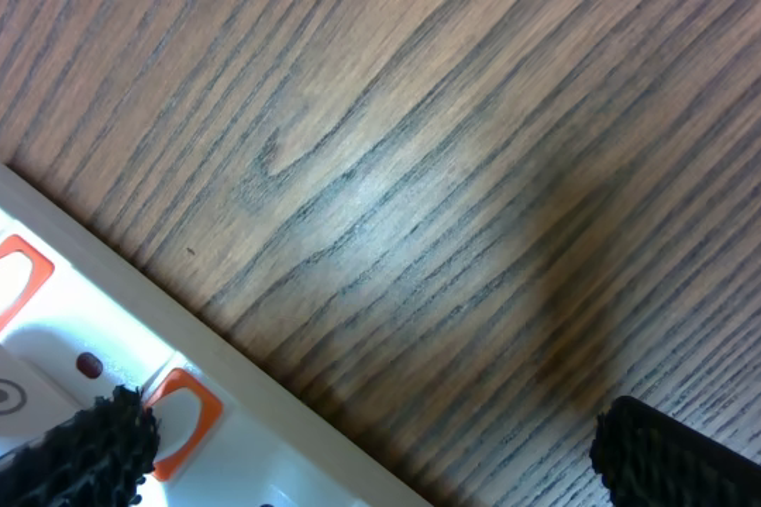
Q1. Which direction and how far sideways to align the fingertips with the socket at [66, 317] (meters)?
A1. Should be 0.076 meters to the left.

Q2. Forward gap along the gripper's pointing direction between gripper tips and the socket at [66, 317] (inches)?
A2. 0.8 inches more.

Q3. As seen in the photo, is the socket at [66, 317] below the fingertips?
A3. No.

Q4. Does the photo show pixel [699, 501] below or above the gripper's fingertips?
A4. In the photo, pixel [699, 501] is below the gripper's fingertips.

